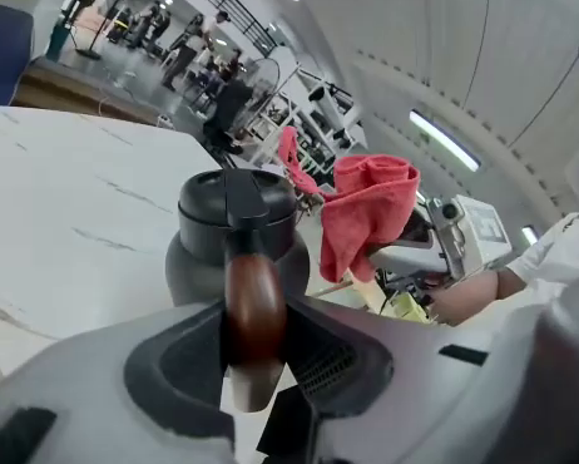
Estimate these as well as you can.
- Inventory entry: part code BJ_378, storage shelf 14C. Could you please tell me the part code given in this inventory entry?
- BJ_378
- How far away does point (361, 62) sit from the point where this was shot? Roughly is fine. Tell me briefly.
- Close to 2333mm.
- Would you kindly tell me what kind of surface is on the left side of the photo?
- A white marble-patterned tabletop
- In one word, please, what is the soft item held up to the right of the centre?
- Cloth
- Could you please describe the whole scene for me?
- A gripper is close to a dark, rounded container and a brown and black handle beside a pale table with grey veining. To the right, another gripper device is holding a bunched reddish-pink cloth, with part of a person in white at the edge. Behind them is a large hall with a curved white ceiling, strip lights, a fan and several people.
